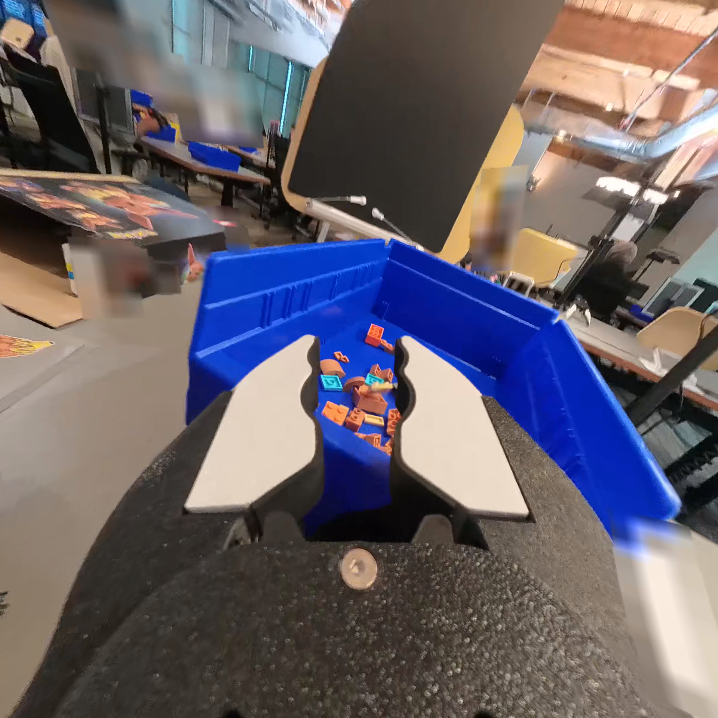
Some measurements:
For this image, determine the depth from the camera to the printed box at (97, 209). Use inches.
about 16.0in
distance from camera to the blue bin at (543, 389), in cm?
about 24.0cm
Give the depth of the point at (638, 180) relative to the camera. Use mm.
about 1174mm
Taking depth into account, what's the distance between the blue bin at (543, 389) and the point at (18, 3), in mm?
about 6741mm
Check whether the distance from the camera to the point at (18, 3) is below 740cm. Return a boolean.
true
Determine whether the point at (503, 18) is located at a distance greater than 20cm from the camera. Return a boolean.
true
